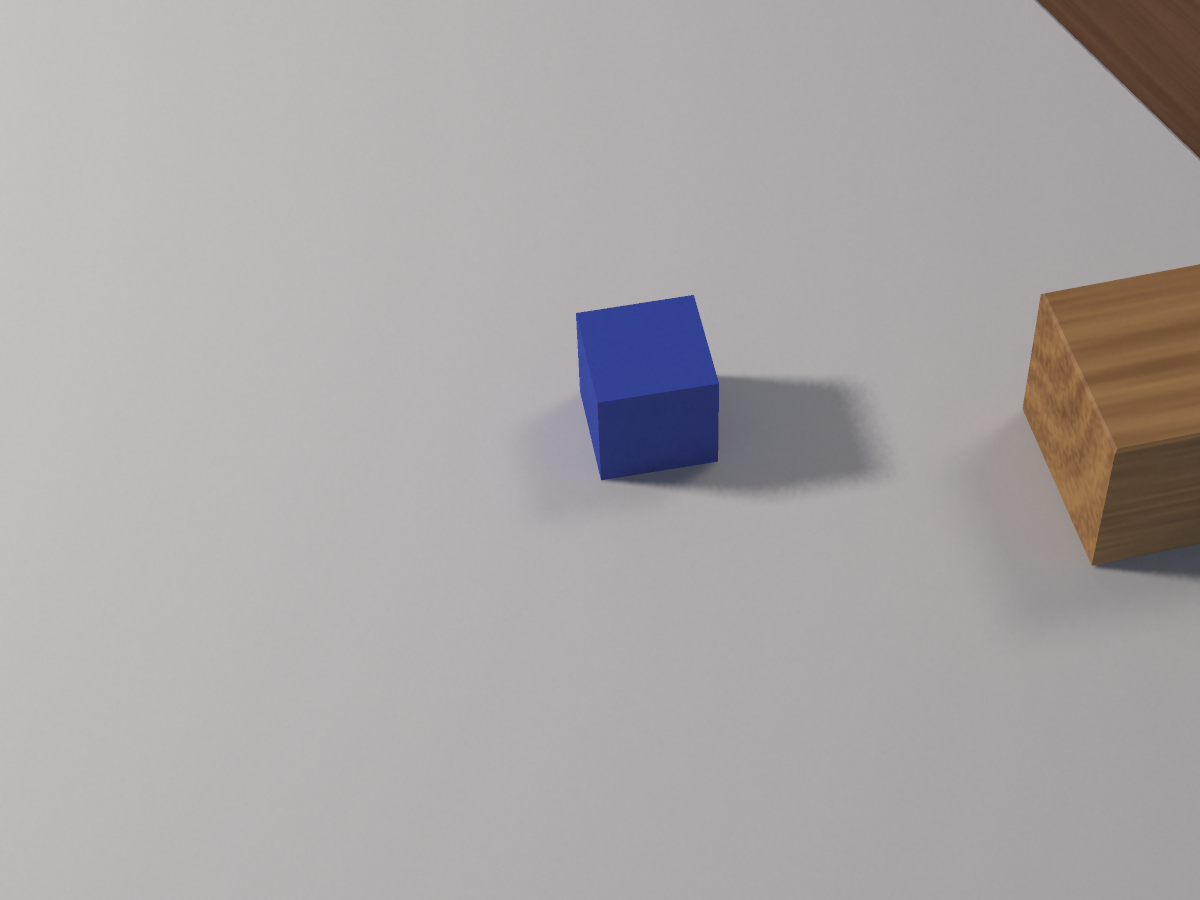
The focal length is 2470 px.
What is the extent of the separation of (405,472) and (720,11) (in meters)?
0.131

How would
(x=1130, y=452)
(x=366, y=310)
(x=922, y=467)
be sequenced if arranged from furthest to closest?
(x=366, y=310), (x=922, y=467), (x=1130, y=452)

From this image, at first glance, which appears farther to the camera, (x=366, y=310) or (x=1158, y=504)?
(x=366, y=310)

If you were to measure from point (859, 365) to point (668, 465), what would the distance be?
4.1cm

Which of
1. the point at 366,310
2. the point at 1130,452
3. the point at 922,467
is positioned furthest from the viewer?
the point at 366,310

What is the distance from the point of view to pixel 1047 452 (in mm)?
416

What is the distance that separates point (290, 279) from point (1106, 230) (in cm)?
15.0

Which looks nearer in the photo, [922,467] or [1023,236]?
[922,467]

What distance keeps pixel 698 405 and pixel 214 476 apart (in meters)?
0.084

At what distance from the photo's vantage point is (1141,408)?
387mm

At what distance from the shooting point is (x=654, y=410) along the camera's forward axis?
40.7 centimetres

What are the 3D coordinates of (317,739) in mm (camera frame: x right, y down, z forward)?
(-44, 45, 387)

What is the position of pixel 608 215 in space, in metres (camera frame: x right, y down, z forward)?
(0.002, -0.044, 0.459)

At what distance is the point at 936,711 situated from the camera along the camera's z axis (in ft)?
1.271

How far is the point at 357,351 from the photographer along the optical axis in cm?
43.9

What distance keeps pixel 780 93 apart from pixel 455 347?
0.291 feet

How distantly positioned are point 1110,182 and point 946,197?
0.102 ft

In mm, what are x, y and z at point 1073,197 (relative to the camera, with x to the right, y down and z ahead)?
(88, -47, 458)

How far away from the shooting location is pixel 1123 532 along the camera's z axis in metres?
0.399

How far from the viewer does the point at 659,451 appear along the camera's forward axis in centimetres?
41.6

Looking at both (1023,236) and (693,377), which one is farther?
(1023,236)

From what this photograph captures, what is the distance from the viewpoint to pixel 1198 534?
0.404m

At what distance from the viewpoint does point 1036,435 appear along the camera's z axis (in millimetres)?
420
